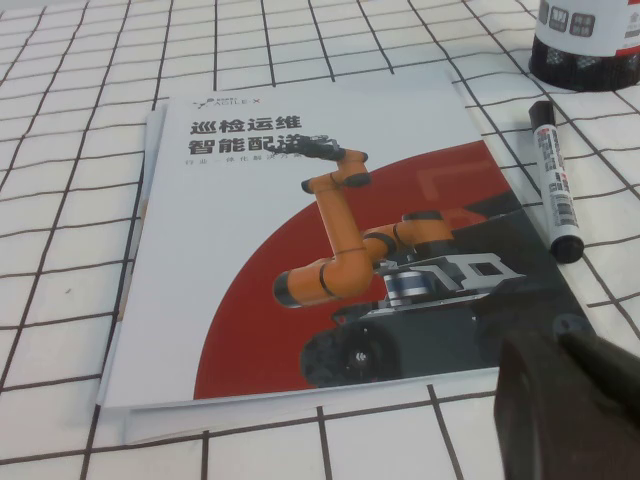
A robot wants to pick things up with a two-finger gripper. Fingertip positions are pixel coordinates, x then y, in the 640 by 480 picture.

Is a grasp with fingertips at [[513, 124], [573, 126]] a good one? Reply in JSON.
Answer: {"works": false, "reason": "off_balance"}

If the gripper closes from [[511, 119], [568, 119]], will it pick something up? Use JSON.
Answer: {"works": false, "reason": "off_balance"}

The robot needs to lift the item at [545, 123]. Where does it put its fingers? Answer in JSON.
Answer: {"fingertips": [[518, 172], [582, 173]]}

